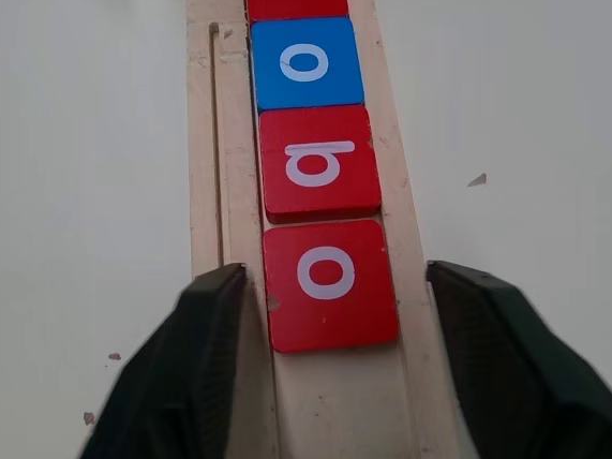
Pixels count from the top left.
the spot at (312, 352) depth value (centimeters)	10.5
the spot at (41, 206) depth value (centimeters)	12.1
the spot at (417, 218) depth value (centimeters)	12.4
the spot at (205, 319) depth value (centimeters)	7.6
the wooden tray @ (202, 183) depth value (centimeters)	12.0
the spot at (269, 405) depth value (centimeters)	10.1
